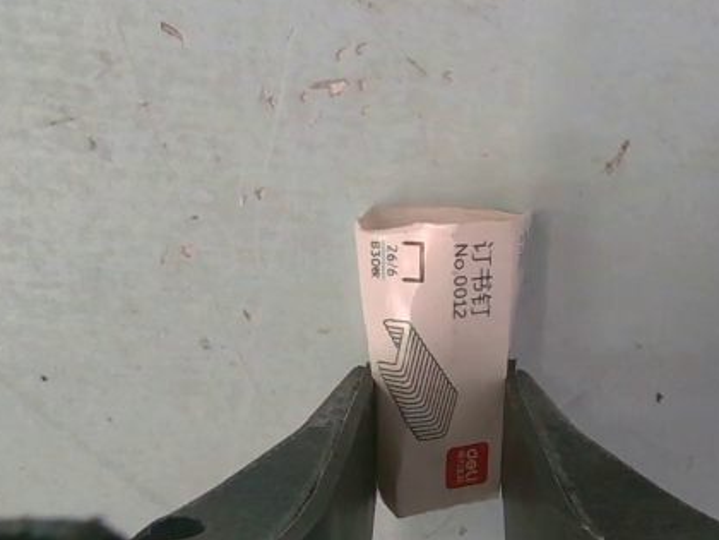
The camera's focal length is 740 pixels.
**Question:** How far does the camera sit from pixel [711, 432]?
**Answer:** 15.5cm

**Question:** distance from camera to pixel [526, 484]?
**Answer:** 9.2cm

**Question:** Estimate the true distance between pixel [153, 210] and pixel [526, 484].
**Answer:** 8.9cm

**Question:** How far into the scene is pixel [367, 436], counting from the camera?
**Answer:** 12.2cm

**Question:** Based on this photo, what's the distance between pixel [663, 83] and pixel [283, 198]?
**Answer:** 7.5cm

